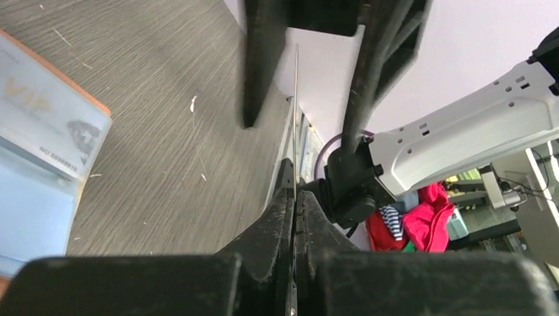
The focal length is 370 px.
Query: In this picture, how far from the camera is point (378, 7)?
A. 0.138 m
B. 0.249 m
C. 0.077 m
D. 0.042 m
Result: A
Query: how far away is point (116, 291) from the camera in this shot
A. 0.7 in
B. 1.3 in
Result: B
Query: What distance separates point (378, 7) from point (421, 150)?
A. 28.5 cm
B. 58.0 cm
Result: A
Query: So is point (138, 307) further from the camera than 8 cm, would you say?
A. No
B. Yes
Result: A
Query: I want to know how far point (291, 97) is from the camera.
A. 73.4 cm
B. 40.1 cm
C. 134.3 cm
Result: A
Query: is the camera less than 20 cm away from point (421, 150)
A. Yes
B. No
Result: B
